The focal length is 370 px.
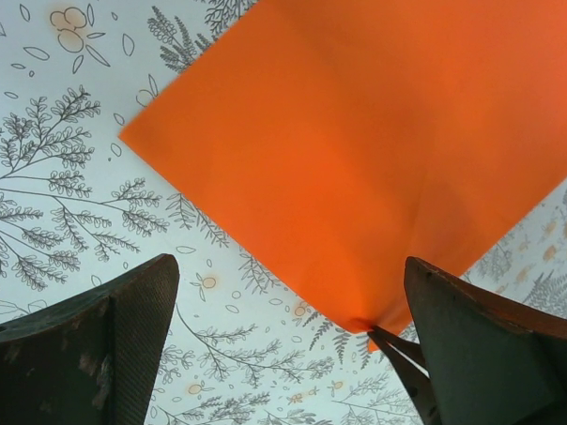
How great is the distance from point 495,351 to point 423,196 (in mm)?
214

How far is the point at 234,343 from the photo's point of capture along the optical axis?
263mm

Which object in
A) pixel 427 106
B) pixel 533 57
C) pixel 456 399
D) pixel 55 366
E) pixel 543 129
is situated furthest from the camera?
pixel 543 129

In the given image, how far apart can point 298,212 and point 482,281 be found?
24.0cm

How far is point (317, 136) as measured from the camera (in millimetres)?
224

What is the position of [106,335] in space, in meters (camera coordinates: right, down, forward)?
(-0.045, 0.031, 0.093)

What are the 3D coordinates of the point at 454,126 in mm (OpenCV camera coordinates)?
(125, -63, 265)

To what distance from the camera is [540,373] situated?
0.066 meters

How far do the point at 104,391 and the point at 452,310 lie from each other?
3.73 inches

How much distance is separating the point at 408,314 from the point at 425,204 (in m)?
0.106

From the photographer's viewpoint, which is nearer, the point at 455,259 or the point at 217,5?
the point at 217,5

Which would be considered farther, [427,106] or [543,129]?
[543,129]

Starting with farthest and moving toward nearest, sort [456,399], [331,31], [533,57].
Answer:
[533,57]
[331,31]
[456,399]

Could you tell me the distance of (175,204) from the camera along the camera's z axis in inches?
8.13

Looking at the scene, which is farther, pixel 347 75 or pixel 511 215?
pixel 511 215

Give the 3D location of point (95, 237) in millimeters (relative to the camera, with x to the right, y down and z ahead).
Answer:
(-100, 13, 195)

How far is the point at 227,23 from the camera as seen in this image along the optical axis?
18.3cm

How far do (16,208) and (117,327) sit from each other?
0.118 meters

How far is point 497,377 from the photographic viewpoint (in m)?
0.080

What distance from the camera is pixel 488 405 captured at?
83 millimetres

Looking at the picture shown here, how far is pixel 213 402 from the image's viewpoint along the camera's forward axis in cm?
27.7

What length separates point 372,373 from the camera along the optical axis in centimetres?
34.7

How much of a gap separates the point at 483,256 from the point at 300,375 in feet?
0.678
